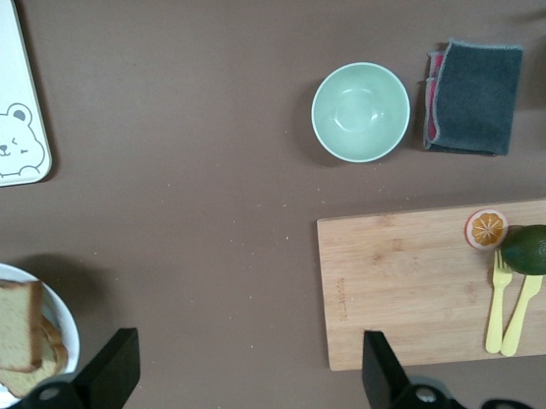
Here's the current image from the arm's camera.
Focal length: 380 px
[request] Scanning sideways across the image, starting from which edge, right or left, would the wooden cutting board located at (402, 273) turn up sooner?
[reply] right
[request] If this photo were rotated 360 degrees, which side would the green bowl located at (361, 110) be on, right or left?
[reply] right
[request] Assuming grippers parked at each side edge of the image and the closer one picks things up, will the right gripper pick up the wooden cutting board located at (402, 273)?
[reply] yes
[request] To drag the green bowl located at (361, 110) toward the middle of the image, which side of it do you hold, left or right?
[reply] left
